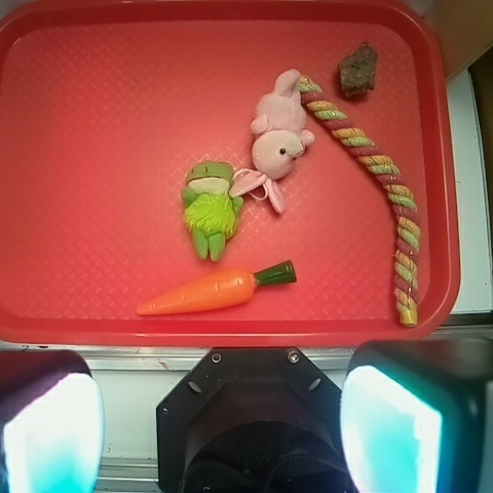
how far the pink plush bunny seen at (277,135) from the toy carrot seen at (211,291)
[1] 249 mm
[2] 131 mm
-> [2]
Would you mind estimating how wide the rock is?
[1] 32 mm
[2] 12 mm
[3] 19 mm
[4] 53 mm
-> [1]
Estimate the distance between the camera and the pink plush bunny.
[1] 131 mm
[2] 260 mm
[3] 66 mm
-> [2]
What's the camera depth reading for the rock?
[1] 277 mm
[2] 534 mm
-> [1]
